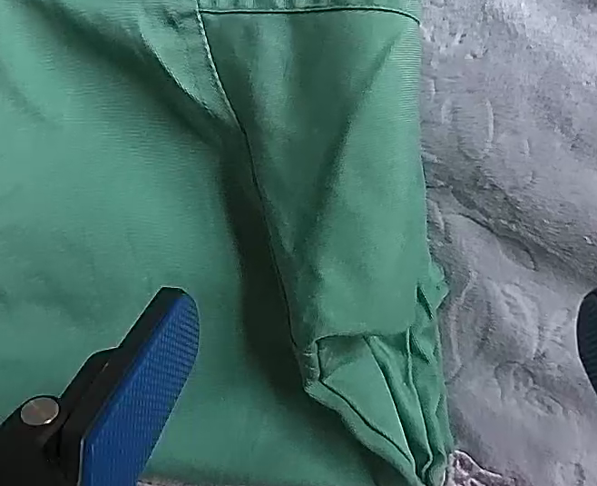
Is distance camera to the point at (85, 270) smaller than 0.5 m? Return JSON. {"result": true}
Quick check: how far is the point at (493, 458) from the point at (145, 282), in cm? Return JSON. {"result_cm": 16.2}
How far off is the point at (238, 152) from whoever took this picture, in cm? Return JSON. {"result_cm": 21.2}
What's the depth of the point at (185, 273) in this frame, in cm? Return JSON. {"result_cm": 23.0}
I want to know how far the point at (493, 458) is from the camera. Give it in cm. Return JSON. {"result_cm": 21.1}
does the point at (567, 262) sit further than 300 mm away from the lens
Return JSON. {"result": false}
